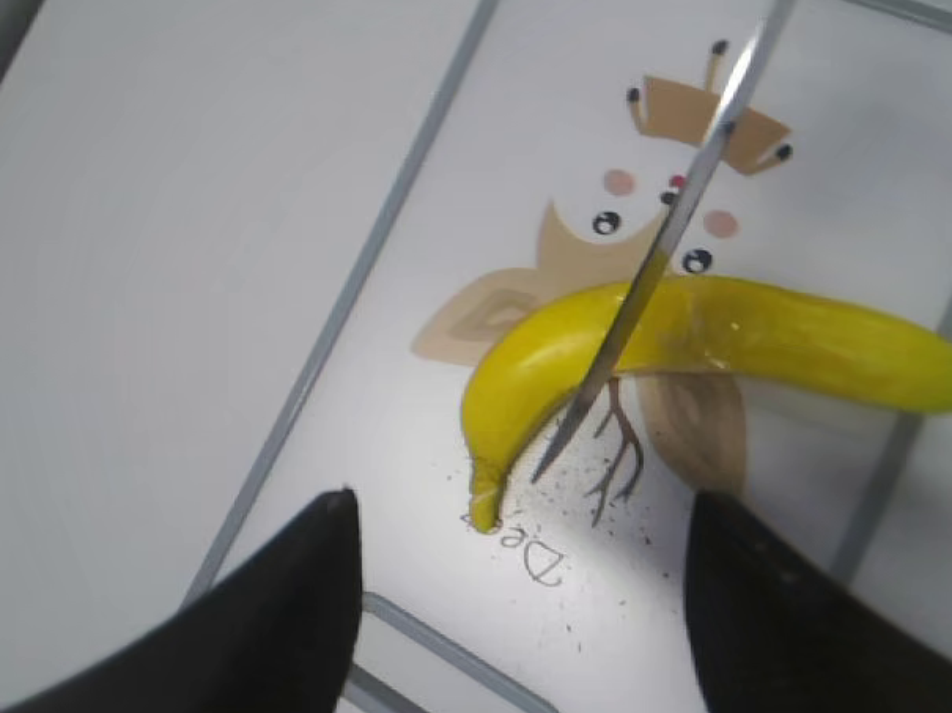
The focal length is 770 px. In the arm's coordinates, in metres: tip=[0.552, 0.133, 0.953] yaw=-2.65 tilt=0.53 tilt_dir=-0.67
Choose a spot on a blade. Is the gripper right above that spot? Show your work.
Blade: at (746, 73)
Going straight down, the gripper lands at: (621, 489)
Error right in the picture ≈ 0.050 m
Error up in the picture ≈ 0.161 m
Picture right, in the arm's axes = (cos(yaw), sin(yaw)) = (cos(-2.65), sin(-2.65)) = (-0.882, -0.472)
Picture up, in the arm's axes = (-sin(yaw), cos(yaw)) = (0.472, -0.882)
Move = error right × picture right + error up × picture up = 0.050 × (-0.882, -0.472) + 0.161 × (0.472, -0.882) = (0.032, -0.166) m
Goal = tip + move = (0.552, 0.133) + (0.032, -0.166) = (0.584, -0.033) m
Length of the move = √(0.032² + (-0.166)²) = 0.169 m
Lined up (within 0.02 m)? 0.169 ≥ 0.02, so no
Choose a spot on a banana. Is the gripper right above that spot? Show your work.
Banana: at (704, 325)
Going straight down, the gripper lands at: (621, 489)
Error right in the picture ≈ 0.031 m
Error up in the picture ≈ 0.058 m
Picture right, in the arm's axes = (cos(yaw), sin(yaw)) = (cos(-2.65), sin(-2.65)) = (-0.882, -0.472)
Picture up, in the arm's axes = (-sin(yaw), cos(yaw)) = (0.472, -0.882)
Move = error right × picture right + error up × picture up = 0.031 × (-0.882, -0.472) + 0.058 × (0.472, -0.882) = (0.000, -0.066) m
Goal = tip + move = (0.552, 0.133) + (0.000, -0.066) = (0.552, 0.067) m
Length of the move = √(0.000² + (-0.066)²) = 0.066 m
Lined up (within 0.02 m)? 0.066 ≥ 0.02, so no
